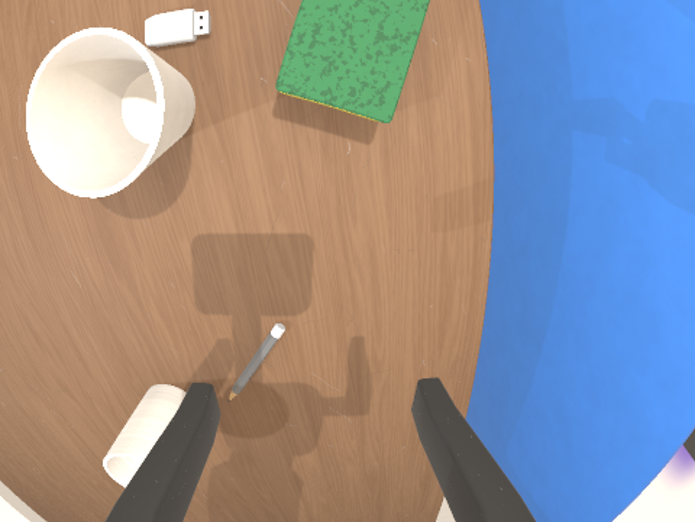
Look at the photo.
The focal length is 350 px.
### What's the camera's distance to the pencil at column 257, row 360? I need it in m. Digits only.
0.252

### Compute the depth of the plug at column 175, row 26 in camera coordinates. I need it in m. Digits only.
0.149

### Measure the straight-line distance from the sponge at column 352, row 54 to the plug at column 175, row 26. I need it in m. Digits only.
0.103

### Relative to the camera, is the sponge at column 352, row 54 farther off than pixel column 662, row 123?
No.

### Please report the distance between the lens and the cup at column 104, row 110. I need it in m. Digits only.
0.153

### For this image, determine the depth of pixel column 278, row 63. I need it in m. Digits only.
0.176

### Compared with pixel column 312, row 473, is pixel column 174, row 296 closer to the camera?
Yes.

